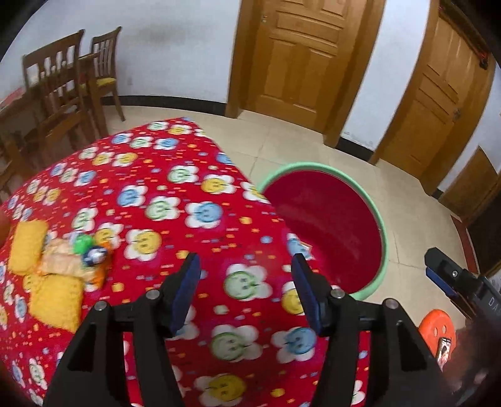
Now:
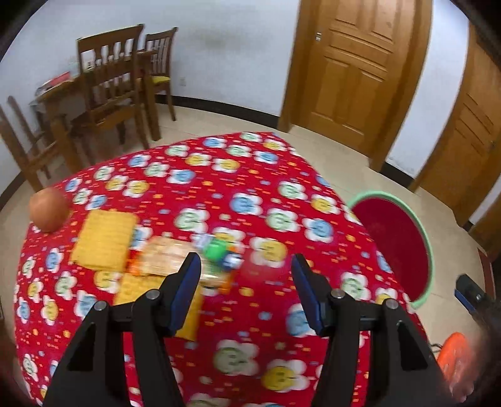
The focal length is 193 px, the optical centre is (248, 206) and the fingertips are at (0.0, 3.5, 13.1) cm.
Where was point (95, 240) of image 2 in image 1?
[18, 248]
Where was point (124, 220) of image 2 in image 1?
[38, 227]
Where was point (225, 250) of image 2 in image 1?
[87, 245]
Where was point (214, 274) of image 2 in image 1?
[86, 269]
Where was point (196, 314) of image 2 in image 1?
[78, 309]
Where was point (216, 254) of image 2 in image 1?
[79, 249]
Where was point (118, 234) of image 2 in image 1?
[32, 241]
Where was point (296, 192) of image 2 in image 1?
[187, 175]
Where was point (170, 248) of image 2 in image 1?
[59, 247]
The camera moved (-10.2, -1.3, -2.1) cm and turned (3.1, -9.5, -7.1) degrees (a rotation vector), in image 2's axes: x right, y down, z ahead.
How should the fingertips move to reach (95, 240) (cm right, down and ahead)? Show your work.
Same point in image 1: (18, 248)
Lens distortion: too large to triangulate
Estimated depth ≈ 16.2 cm
Right of the camera ≈ -16.9 cm
Down from the camera ≈ 3.7 cm
Offset = (right, down, depth) − fingertips = (-16.9, 3.7, 16.2) − (0.0, 3.5, 13.1) = (-16.9, 0.2, 3.1) cm
Between the fingers? no
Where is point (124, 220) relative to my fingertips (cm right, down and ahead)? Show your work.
Same point in image 1: (38, 227)
Lens distortion: too large to triangulate
Estimated depth ≈ 19.2 cm
Right of the camera ≈ -14.6 cm
Down from the camera ≈ 1.6 cm
Offset = (right, down, depth) − fingertips = (-14.6, 1.6, 19.2) − (0.0, 3.5, 13.1) = (-14.6, -1.9, 6.1) cm
Between the fingers? no
